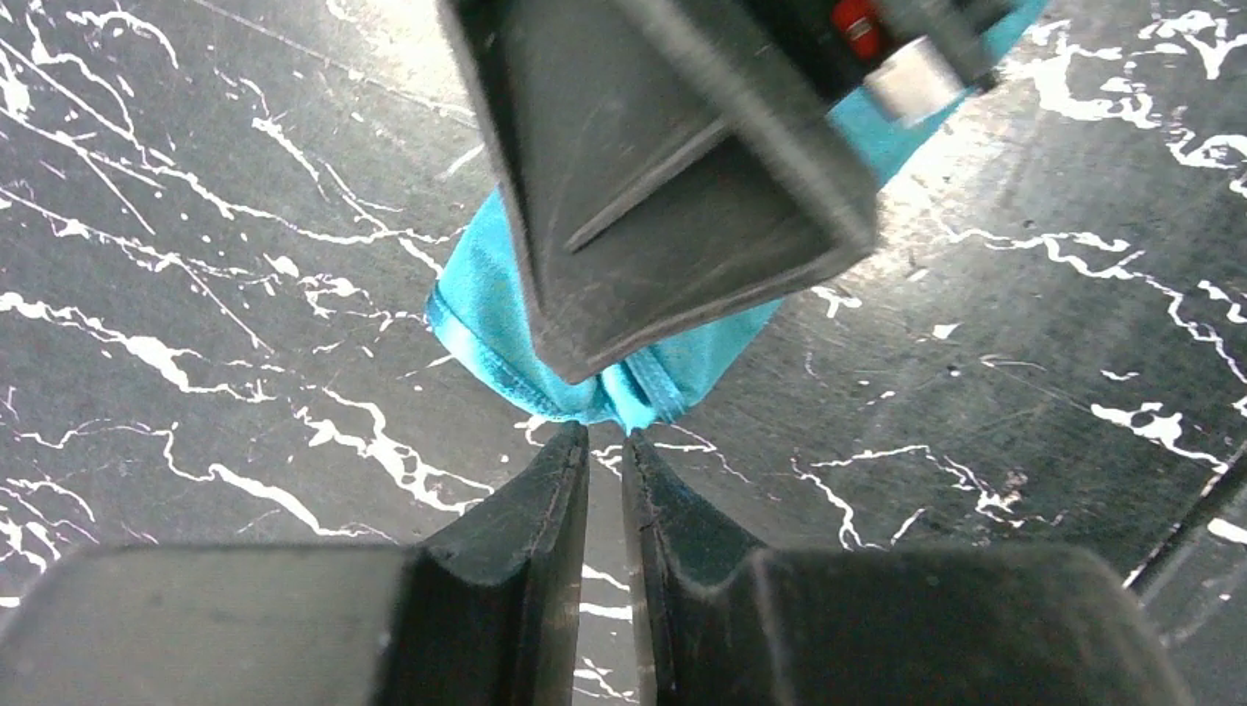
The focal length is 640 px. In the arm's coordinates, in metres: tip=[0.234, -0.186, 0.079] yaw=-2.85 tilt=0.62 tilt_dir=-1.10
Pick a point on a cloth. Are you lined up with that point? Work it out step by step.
Cloth: pixel (660, 381)
Where the gripper would land if lowered straight down: (630, 360)
Offset right in the image ≈ 0.011 m
Offset up in the image ≈ 0.002 m
Image right, in the arm's axes = (cos(yaw), sin(yaw)) = (cos(-2.85), sin(-2.85)) = (-0.958, -0.287)
Image up, in the arm's axes = (-sin(yaw), cos(yaw)) = (0.287, -0.958)
Move = offset right * image right + offset up * image up = 0.011 * (-0.958, -0.287) + 0.002 * (0.287, -0.958) = (-0.010, -0.005) m
New position = tip + move = (0.234, -0.186) + (-0.010, -0.005) = (0.224, -0.191) m
Length of the move = sqrt((-0.010)^2 + (-0.005)^2) = 0.011 m
Lined up (within 0.02 m)? 0.011 < 0.02, so yes
